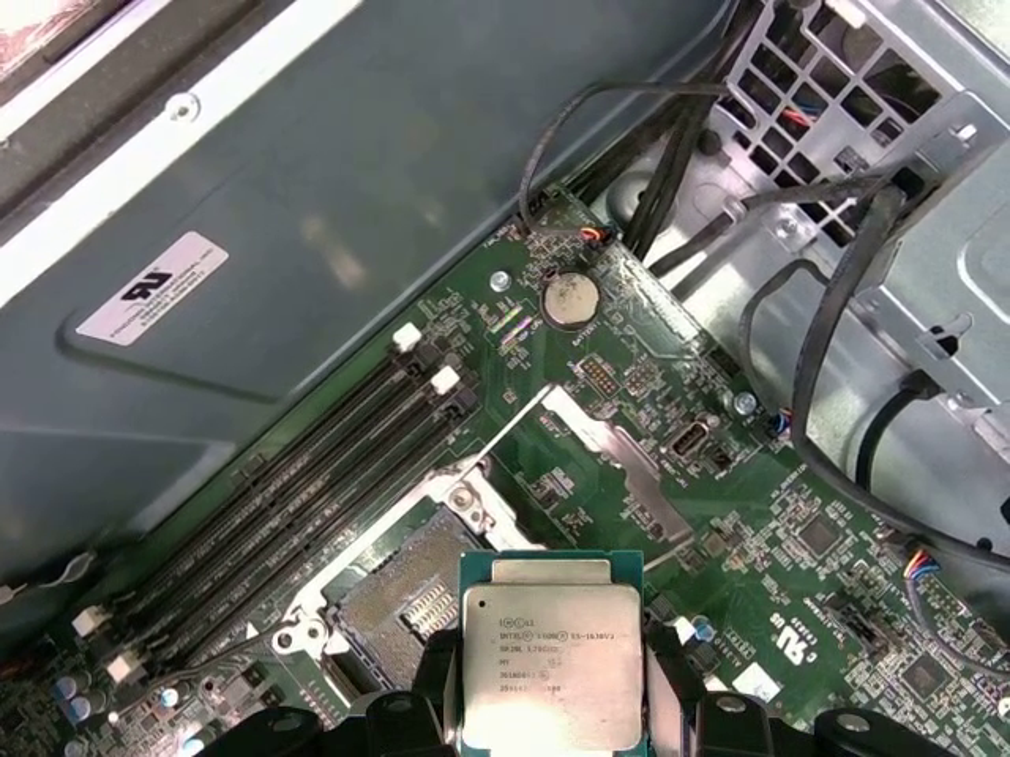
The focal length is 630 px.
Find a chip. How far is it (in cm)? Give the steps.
Location: (923, 677)
Edge pixels: (912, 690), (938, 663)
Span in pixels = √((938 - 912)² + (690 - 663)²) = 37 px
Physical span ≈ 1.3 cm
Distance = focal length × physical span / span in pixels = 630 × 1.3 / 37 = 22.1 cm
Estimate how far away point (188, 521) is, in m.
0.232
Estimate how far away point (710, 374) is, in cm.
23.0
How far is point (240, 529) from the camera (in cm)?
23.1
